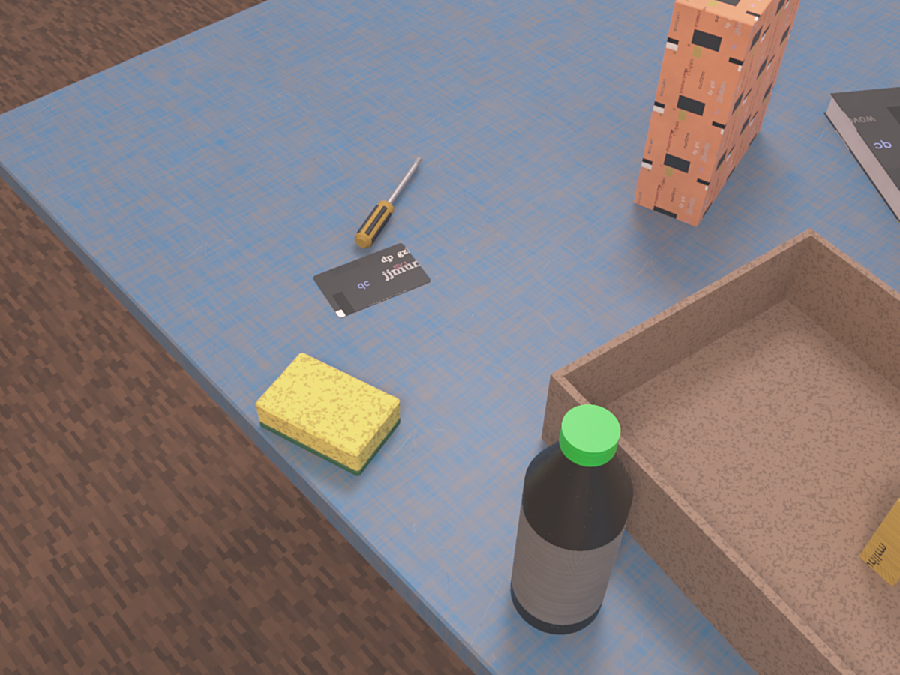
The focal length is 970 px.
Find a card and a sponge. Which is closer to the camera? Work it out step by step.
Card: at (370, 280), depth: about 81.8 cm
Sponge: at (329, 413), depth: about 69.2 cm
Compare the depths: 69.2 < 81.8
Closer: sponge
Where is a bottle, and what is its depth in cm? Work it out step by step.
Pixel: (571, 523)
Edges: (520, 512), (624, 527)
Span in pixels = sqrt((624 - 520)^2 + (527 - 512)^2) = 105 px
Real span: about 5.8 cm
Depth = focal length * real span / span in pixels = 970 * 5.8 / 105 = 53.6 cm
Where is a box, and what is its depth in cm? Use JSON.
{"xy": [710, 100], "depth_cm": 77.5}
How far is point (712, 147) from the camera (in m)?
0.803
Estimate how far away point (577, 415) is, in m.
0.503
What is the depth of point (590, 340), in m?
0.778
